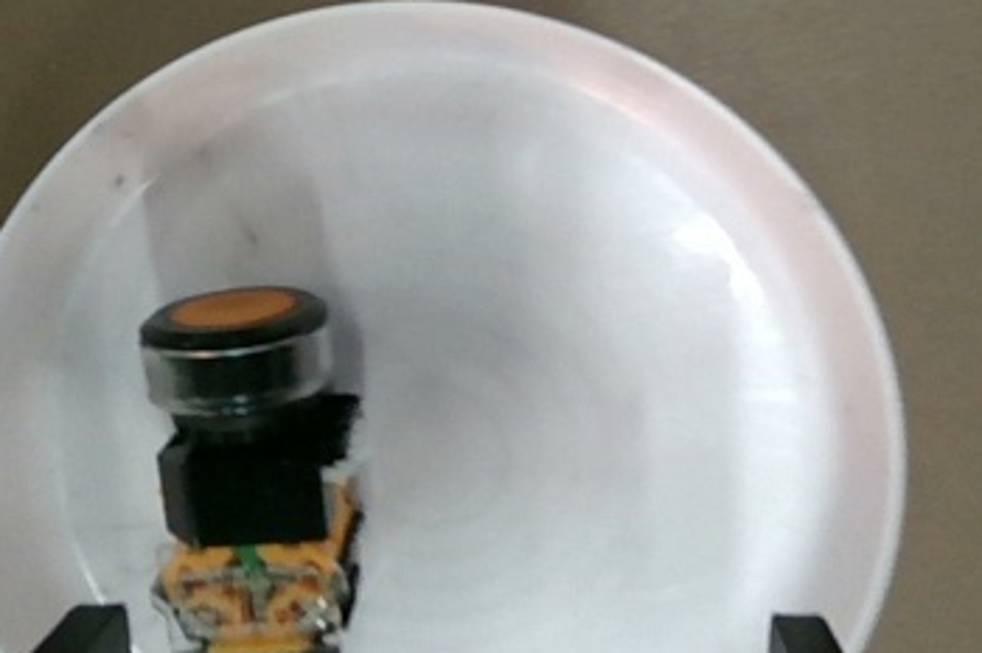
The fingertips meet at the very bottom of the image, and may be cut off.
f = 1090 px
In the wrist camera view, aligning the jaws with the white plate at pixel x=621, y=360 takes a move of 0.029 m to the right and 0.030 m up.
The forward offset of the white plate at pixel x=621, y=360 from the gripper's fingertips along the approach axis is 0.059 m.
